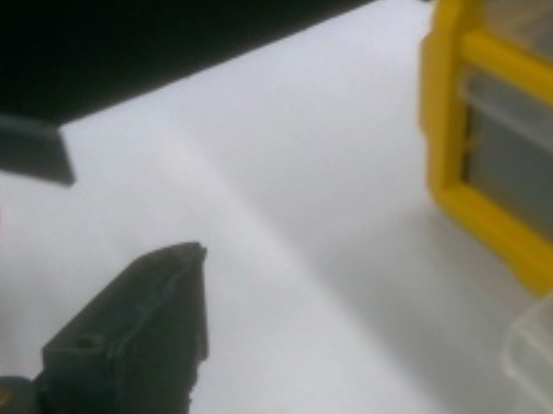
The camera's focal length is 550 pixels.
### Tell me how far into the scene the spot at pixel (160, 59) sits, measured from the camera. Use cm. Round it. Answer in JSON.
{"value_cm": 50}

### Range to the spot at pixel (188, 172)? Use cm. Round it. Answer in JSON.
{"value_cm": 41}

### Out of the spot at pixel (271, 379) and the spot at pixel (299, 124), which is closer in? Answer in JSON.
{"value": "spot at pixel (271, 379)"}

